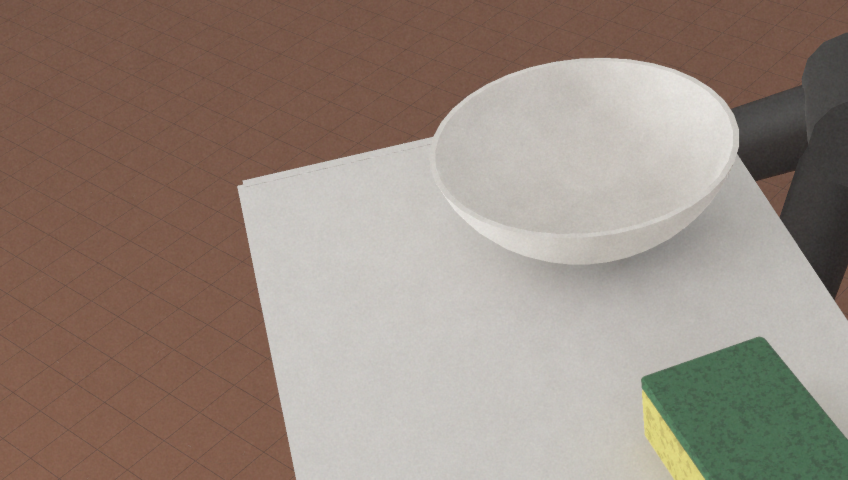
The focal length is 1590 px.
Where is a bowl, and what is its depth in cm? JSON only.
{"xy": [585, 158], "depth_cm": 85.4}
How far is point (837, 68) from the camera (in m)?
1.227
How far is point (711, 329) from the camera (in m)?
0.745
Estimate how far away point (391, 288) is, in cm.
79.9
